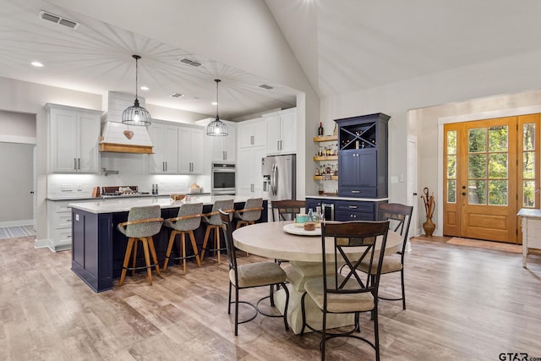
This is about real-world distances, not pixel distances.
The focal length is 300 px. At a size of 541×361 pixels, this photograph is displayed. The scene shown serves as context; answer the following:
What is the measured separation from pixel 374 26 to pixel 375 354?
429 cm

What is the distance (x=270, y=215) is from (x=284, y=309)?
404 cm

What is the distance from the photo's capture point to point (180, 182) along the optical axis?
24.0ft

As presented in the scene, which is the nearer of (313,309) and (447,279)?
(313,309)

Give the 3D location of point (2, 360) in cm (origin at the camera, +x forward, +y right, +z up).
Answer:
(203, -179, -121)

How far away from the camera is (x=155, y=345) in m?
2.20

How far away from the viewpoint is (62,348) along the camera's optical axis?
2170mm

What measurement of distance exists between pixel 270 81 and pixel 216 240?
9.33 feet

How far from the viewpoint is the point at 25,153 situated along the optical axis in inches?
316

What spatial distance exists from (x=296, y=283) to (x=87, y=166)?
4941mm

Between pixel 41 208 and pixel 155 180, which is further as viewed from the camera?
pixel 155 180

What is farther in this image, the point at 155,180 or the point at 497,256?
the point at 155,180

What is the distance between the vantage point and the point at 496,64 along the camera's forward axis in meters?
4.24

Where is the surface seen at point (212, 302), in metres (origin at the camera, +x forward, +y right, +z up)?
(2.96, -0.57, -1.19)

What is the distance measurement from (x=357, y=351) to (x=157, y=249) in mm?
2939

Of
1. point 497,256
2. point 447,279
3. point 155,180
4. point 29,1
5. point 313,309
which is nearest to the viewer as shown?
point 313,309

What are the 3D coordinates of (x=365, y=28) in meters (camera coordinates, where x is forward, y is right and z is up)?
(4.54, 1.43, 2.28)

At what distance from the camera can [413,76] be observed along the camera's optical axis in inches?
197

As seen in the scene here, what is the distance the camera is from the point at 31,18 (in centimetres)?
326

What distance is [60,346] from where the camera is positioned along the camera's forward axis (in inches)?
86.7

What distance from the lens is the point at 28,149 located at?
8102 mm

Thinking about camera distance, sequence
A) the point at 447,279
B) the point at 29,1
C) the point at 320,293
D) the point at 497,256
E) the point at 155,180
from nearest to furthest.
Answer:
the point at 320,293
the point at 29,1
the point at 447,279
the point at 497,256
the point at 155,180

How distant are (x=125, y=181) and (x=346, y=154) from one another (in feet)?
15.0
